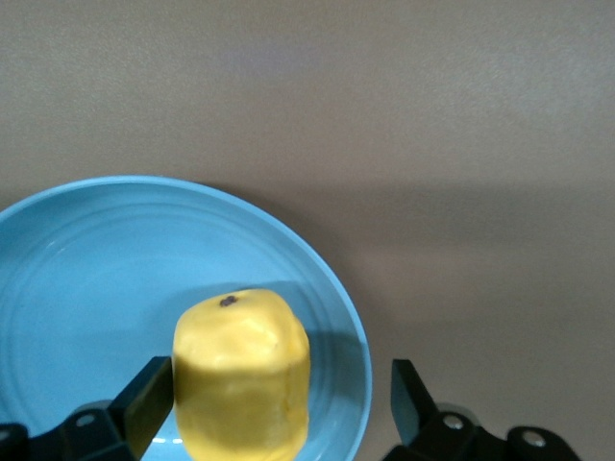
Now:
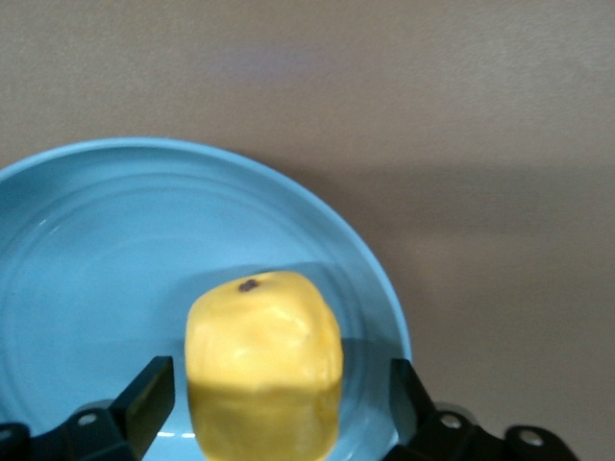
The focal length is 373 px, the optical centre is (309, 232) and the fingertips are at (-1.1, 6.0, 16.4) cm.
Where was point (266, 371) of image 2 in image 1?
[240, 374]
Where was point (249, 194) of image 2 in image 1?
[231, 222]
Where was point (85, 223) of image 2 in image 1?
[88, 244]
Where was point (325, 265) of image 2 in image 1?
[297, 283]
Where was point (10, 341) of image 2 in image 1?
[15, 345]
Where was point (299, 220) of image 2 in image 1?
[275, 245]
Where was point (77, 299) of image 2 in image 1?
[79, 309]
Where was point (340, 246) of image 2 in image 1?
[310, 268]
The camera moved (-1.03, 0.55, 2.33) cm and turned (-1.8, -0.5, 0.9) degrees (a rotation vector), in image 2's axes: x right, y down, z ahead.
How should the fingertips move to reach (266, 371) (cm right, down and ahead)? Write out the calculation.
Match in image 1: (240, 374)
Lens distortion: small
Corrected for the turn = (240, 374) rotated by (1.8, 0.5, -0.9) degrees = (246, 362)
Parallax in x = 246 − 266 = -20 px
Pixels from centre = 246 − 309 = -63 px
Depth = (focal length × move right − pixels from centre × move ahead) ÷ parallax = (373 × (-1.03) − (-63) × 2.33) ÷ (-20) = (-384.19 − (-146.79)) ÷ (-20) = -237.4 ÷ (-20) = 11.9 cm
Right of the camera = (x − centre x) × depth ÷ focal length = (266 − 309) × 11.9 ÷ 373 = -1.4 cm
Down from the camera = (y − centre y) × depth ÷ focal length = (371 − 232) × 11.9 ÷ 373 = 4.4 cm
Offset = (right, down, depth) − fingertips = (-1.4, 4.4, 11.9) − (-1.1, 6.0, 16.4) = (-0.3, -1.6, -4.5) cm
Between the fingers? no
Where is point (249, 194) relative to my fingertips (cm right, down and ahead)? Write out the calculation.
Match in image 1: (231, 222)
Lens distortion: small
Corrected for the turn = (231, 222) rotated by (1.8, 0.5, -0.9) degrees = (234, 211)
Parallax in y = 211 − 194 = 17 px
Pixels from centre = 211 − 232 = -21 px
Depth = (focal length × move down − pixels from centre × move ahead) ÷ parallax = (373 × 0.55 − (-21) × 2.33) ÷ 17 = (205.15 − (-48.93)) ÷ 17 = 254.08 ÷ 17 = 14.9 cm
Right of the camera = (x − centre x) × depth ÷ focal length = (249 − 309) × 14.9 ÷ 373 = -2.4 cm
Down from the camera = (y − centre y) × depth ÷ focal length = (194 − 232) × 14.9 ÷ 373 = -1.5 cm
Offset = (right, down, depth) − fingertips = (-2.4, -1.5, 14.9) − (-1.1, 6.0, 16.4) = (-1.3, -7.5, -1.5) cm
Between the fingers? no
